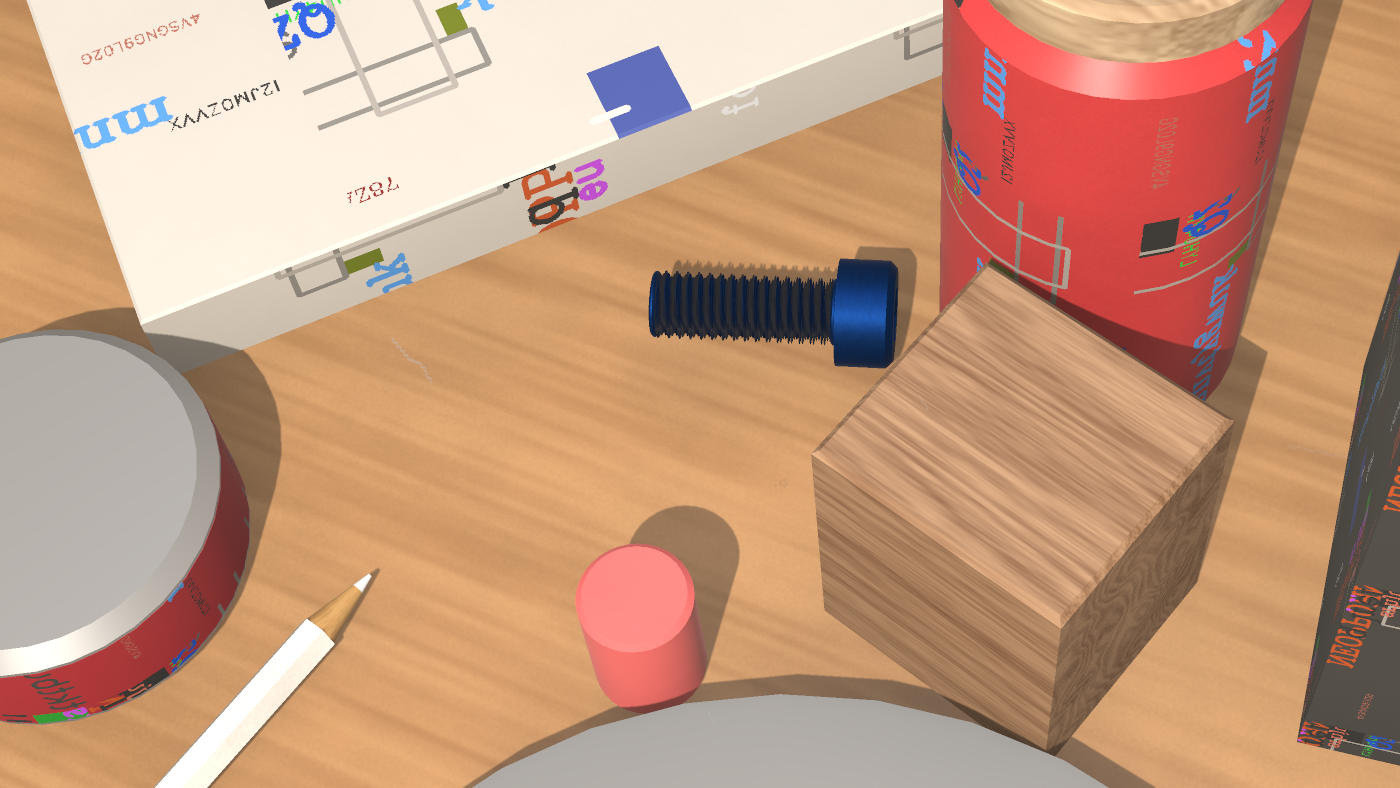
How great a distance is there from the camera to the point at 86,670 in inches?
19.60

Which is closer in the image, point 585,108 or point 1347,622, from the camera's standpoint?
point 1347,622

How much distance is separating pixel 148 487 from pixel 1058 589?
0.199m

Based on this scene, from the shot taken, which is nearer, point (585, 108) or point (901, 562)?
point (901, 562)

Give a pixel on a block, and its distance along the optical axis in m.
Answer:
[1016, 509], 0.443 m

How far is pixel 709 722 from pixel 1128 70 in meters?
0.164

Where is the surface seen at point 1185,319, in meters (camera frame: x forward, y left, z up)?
(0.487, -0.100, 0.015)

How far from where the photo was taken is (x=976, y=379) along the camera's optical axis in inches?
18.03

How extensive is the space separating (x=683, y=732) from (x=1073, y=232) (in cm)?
13.2

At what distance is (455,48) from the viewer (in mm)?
572

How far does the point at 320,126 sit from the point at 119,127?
1.95 inches

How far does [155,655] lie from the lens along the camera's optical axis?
20.01 inches

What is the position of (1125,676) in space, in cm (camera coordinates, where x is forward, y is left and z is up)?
(50.5, -9.1, -6.1)

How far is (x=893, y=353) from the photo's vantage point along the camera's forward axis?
0.540 m

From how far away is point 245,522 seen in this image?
0.531 meters

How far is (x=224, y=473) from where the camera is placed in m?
0.516

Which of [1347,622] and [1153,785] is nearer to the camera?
[1347,622]

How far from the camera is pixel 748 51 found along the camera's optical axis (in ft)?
1.852
